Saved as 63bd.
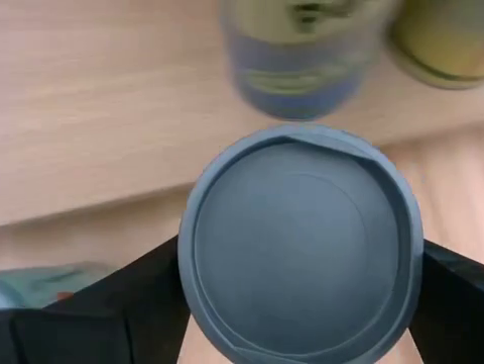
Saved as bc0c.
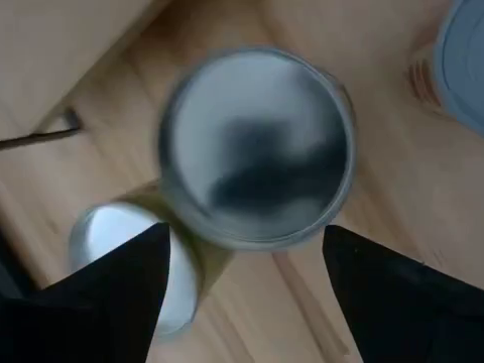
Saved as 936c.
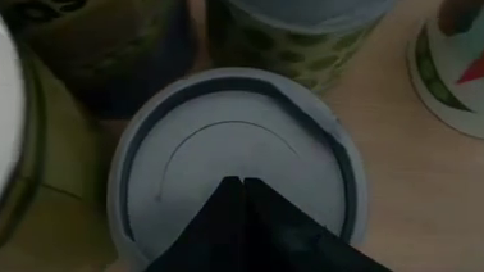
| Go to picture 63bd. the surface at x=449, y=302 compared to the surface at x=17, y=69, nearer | The surface at x=449, y=302 |
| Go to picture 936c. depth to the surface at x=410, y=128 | 17 cm |
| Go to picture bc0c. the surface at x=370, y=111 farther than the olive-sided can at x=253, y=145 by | 7 cm |
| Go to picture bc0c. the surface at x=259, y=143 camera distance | 11 cm |
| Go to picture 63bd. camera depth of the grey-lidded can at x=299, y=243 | 9 cm |
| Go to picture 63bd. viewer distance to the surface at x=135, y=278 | 7 cm |
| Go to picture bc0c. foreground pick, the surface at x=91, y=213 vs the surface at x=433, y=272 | The surface at x=433, y=272 |
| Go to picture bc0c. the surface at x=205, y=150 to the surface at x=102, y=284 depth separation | 5 cm |
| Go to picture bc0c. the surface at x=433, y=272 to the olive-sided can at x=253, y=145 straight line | 6 cm |
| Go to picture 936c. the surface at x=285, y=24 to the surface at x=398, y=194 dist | 9 cm |
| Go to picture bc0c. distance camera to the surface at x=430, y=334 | 6 cm |
